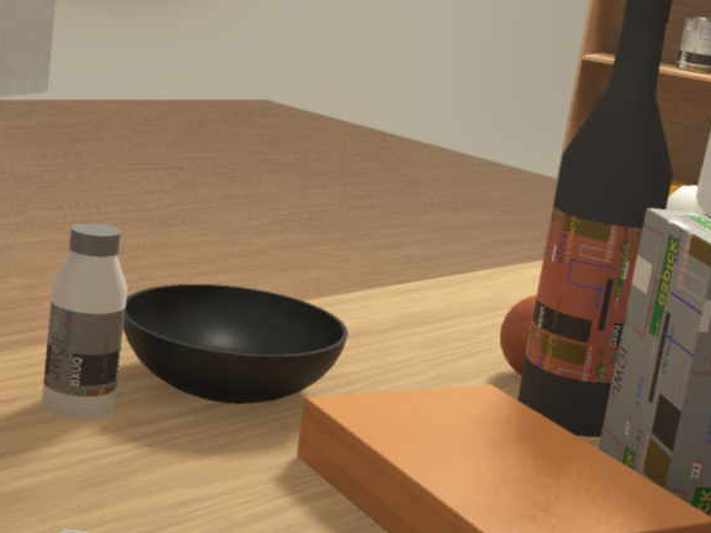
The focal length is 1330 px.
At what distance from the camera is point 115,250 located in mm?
811

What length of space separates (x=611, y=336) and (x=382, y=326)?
0.829 feet

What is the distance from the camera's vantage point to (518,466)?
2.448ft

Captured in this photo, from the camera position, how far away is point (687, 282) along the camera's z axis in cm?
77.8

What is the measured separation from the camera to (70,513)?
2.288 ft

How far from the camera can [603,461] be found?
77.2 cm

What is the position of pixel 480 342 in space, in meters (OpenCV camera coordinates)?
(0.103, 0.063, 1.101)

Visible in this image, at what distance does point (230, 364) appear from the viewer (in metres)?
0.83

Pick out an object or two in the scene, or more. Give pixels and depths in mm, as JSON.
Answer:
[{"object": "box", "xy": [494, 483], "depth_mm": 718}, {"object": "bottle", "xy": [86, 326], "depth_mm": 805}]

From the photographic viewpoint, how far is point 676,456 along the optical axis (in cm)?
78.0

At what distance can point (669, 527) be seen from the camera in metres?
0.69

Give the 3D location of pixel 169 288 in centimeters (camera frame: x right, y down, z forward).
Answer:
(-13.3, 1.6, 95.3)
